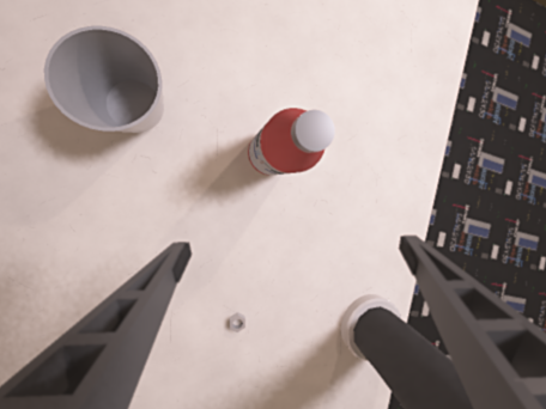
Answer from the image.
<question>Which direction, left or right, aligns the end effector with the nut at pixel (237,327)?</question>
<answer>left</answer>
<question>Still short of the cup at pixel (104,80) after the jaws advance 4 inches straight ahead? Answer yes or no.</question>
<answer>yes</answer>
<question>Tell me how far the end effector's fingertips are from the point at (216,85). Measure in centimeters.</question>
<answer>32 centimeters</answer>
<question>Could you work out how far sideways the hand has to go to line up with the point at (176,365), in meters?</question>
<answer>0.15 meters left</answer>
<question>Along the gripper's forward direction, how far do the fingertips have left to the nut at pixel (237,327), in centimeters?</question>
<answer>18 centimeters</answer>
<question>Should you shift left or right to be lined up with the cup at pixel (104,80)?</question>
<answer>left</answer>
